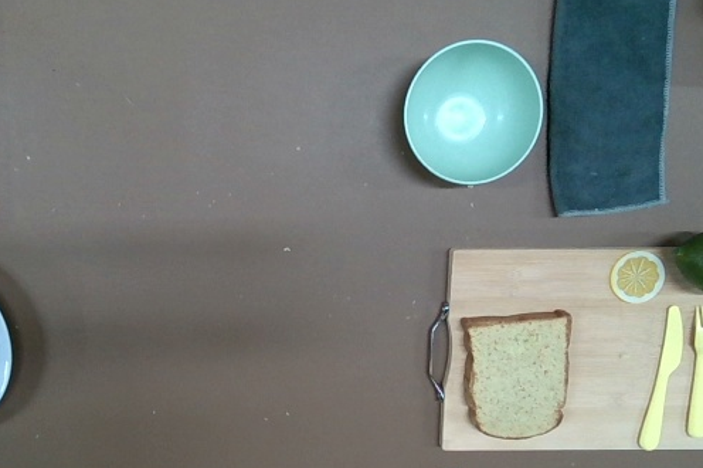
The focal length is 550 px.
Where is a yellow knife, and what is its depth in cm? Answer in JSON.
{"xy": [672, 346], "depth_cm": 60.7}
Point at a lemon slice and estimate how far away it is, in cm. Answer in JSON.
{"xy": [638, 273], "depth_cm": 58.9}
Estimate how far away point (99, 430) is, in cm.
64.5
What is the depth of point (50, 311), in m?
0.616
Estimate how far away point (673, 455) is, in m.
0.646
